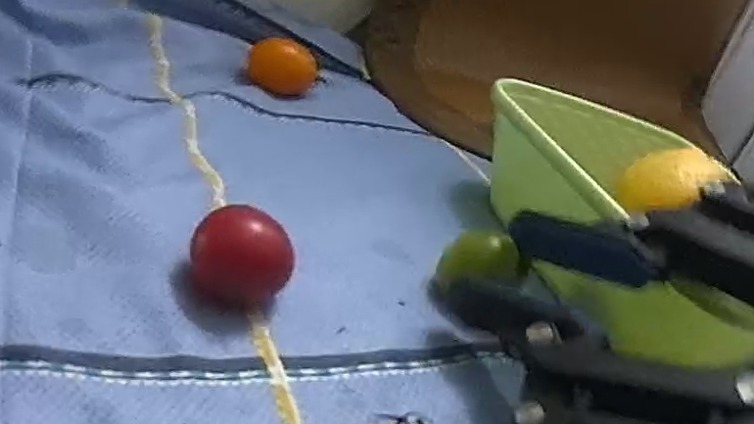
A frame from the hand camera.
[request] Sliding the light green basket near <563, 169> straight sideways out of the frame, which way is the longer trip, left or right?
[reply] left
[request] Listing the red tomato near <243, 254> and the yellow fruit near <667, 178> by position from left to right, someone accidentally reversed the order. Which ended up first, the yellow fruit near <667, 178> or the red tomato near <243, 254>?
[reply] the yellow fruit
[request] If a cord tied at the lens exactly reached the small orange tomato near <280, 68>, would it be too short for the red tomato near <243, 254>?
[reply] no
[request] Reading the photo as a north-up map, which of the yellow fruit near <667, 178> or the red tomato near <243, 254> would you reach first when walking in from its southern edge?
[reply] the red tomato
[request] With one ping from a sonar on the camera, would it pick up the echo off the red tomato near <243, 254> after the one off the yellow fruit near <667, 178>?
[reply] no
